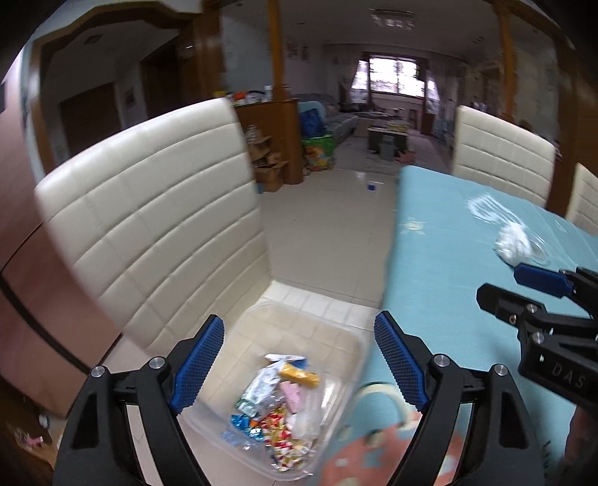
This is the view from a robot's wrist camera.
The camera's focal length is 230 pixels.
Estimate the distance between the camera and the surface at x=323, y=237.
[1] 156.6 centimeters
[2] 765.9 centimeters
[3] 265.9 centimeters
[4] 451.2 centimeters
[1] 156.6 centimeters
i need the depth for the surface at x=282, y=360
[1] 42.7 centimeters
[2] 21.0 centimeters
[1] 42.7 centimeters
Depth of the surface at x=392, y=401 from the viewer?
[1] 14.2 centimeters
[2] 29.4 centimeters
[3] 6.8 centimeters
[1] 14.2 centimeters
the depth at the surface at x=251, y=60?
[1] 168.6 centimeters
[2] 91.9 centimeters
[3] 309.3 centimeters
[4] 50.1 centimeters
[1] 168.6 centimeters
What's the extra depth of the surface at x=253, y=283 beyond the surface at x=416, y=331?
[1] 84.4 centimeters
[2] 18.1 centimeters
[3] 8.3 centimeters
[4] 39.0 centimeters
[4] 39.0 centimeters
How far are the surface at x=330, y=128 and the surface at x=251, y=60 from each other?
[1] 149.5 centimeters
[2] 314.5 centimeters
[1] 149.5 centimeters
Distance of the surface at x=330, y=128 from the lens?
[1] 571.0 centimeters
[2] 284.7 centimeters
[2] 284.7 centimeters
